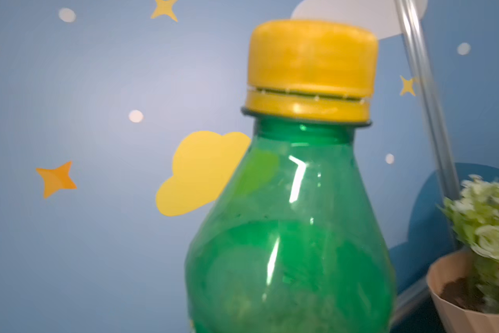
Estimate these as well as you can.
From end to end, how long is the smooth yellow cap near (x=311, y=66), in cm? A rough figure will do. 3 cm
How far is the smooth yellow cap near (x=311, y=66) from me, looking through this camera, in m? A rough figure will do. 0.06 m
